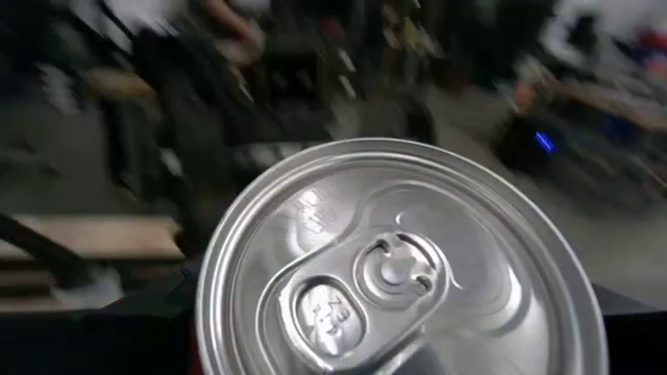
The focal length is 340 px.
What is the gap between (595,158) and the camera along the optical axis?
115.48 inches

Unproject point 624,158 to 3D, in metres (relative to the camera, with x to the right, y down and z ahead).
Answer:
(2.308, -0.199, 2.636)

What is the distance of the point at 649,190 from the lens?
2.86 m

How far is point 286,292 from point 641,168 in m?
3.73

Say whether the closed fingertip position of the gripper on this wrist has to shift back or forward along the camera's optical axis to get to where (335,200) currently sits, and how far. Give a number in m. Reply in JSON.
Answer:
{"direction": "back", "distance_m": 0.029}

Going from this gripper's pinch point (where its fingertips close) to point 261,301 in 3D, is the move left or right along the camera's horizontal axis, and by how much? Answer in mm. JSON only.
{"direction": "left", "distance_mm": 25}

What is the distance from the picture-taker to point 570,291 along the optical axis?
0.205 ft

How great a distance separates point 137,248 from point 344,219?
672mm

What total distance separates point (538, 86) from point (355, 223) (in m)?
4.08

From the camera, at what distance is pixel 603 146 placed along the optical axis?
8.941ft

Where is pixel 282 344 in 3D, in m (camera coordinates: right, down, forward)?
(-0.009, 0.030, 0.064)

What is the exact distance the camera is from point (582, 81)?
325.1cm

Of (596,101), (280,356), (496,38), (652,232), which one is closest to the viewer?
(280,356)

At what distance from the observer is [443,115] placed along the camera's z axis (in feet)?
14.19

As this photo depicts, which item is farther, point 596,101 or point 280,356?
point 596,101

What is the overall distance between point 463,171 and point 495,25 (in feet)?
15.92

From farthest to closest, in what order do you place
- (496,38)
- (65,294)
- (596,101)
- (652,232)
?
(496,38) > (596,101) > (652,232) > (65,294)

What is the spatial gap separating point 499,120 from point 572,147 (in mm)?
1199

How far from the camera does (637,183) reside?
9.324 ft

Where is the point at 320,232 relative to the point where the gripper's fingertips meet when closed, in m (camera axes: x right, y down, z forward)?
(-0.013, -0.008, -0.034)

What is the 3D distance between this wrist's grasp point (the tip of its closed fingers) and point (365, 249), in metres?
0.04

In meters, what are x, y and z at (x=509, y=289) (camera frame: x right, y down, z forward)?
(0.037, 0.022, 0.069)

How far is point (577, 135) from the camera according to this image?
288.2 centimetres

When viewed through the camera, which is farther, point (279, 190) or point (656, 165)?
point (656, 165)

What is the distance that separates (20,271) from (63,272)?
0.246 ft

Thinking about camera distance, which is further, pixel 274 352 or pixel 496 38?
pixel 496 38

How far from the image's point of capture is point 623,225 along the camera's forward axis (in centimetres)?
274.6
